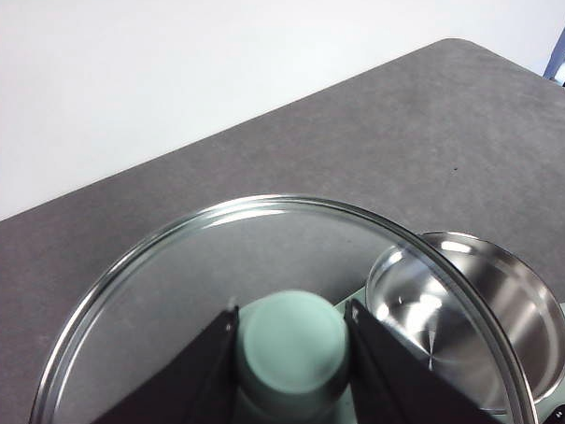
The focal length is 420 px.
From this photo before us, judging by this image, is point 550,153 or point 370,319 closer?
point 370,319

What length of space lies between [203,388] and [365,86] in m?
0.799

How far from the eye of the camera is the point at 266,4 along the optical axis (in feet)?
2.020

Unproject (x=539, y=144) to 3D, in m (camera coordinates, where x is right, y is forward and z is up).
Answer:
(0.431, 0.707, 0.114)

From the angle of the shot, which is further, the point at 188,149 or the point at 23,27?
the point at 188,149

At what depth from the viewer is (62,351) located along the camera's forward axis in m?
0.140

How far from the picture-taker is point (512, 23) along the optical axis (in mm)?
1100

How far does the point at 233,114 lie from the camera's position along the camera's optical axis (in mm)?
706

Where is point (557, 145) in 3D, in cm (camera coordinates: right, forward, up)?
(46.3, 70.6, 11.2)

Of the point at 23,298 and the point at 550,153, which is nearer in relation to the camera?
the point at 23,298

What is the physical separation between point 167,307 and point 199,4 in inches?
19.83

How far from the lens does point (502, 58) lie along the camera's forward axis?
898mm

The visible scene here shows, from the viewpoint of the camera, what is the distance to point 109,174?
0.629 m

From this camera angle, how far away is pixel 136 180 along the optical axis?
625 millimetres

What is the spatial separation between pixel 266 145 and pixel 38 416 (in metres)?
0.584

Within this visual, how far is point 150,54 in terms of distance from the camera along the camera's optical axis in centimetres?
55.5

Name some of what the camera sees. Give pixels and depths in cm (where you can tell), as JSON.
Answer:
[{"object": "small steamer", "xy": [473, 307], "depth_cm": 15.3}, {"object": "glass lid", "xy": [174, 298]}]

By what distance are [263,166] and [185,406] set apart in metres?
0.587
